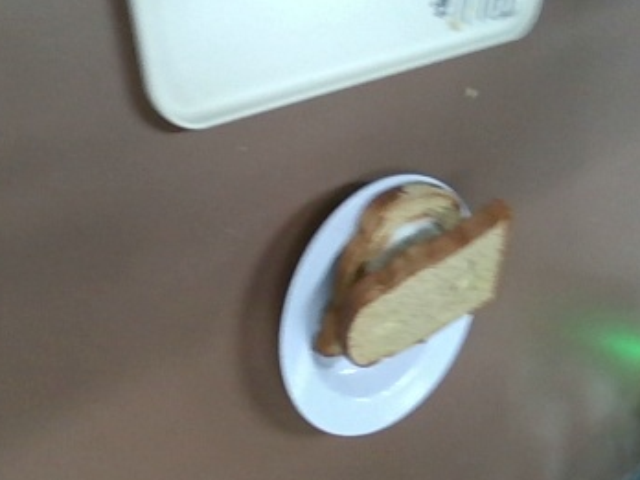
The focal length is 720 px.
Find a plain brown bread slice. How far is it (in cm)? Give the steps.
Pixel: (442, 278)
Opposite edges: (340, 336), (506, 241)
Size in pixels = √((506 - 340)² + (336 - 241)²) = 191 px
Physical size ≈ 14.3 cm
Distance from the camera = focal length × physical size / size in pixels = 720 × 14.3 / 191 = 53.9 cm
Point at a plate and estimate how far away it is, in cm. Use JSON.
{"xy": [342, 398], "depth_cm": 59.2}
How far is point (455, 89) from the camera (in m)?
0.593
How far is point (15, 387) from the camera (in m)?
0.447
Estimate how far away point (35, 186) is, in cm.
41.6
